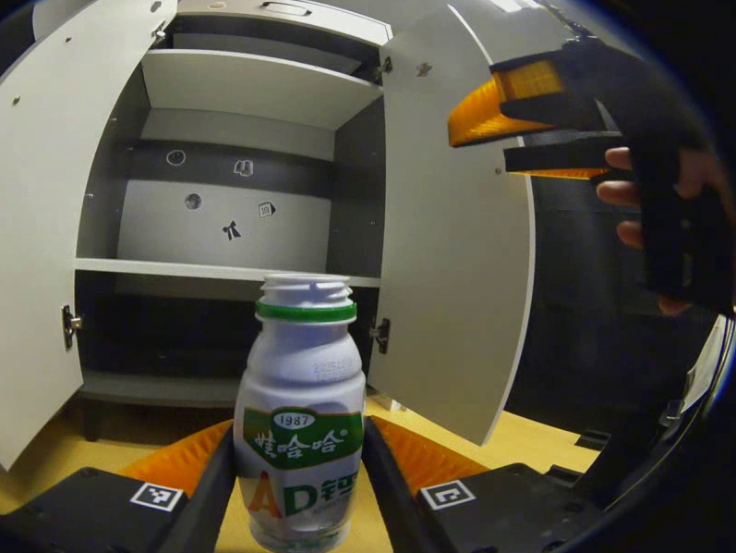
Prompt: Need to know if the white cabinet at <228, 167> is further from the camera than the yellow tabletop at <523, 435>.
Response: yes

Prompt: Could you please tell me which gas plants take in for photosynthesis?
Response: Carbon dioxide

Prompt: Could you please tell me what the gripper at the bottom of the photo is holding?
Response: A white plastic bottle with a green label

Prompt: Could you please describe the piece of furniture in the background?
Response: An open white cabinet with shelves

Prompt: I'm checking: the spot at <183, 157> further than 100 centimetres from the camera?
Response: no

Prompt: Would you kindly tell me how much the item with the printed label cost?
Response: Sorry, I can't tell its price from the photo.

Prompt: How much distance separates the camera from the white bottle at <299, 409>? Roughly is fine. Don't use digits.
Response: nine centimetres

